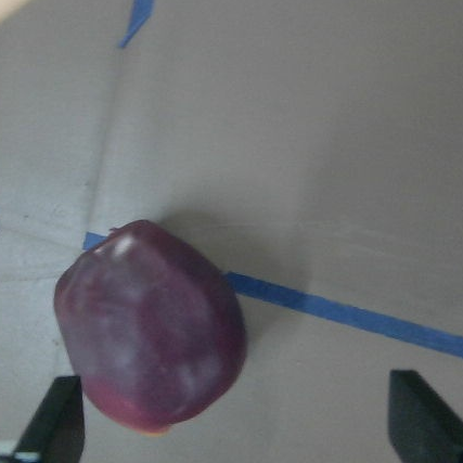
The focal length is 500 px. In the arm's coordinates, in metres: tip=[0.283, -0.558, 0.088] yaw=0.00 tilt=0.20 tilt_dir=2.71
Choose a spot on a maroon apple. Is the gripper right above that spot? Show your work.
Maroon apple: pixel (151, 321)
Spot straight below the gripper: (252, 313)
Error right in the picture ~ -0.039 m
Error up in the picture ~ 0.008 m
Picture right, in the arm's axes = (cos(yaw), sin(yaw)) = (cos(0.00), sin(0.00)) = (1.000, 0.000)
Picture up, in the arm's axes = (-sin(yaw), cos(yaw)) = (0.000, 1.000)
Move = error right * picture right + error up * picture up = -0.039 * (1.000, 0.000) + 0.008 * (0.000, 1.000) = (-0.039, 0.008) m
New position = tip + move = (0.283, -0.558) + (-0.039, 0.008) = (0.244, -0.550) m
Length of the move = sqrt((-0.039)**2 + 0.008**2) = 0.040 m
Lined up (within 0.02 m)? 0.040 >= 0.02, so no
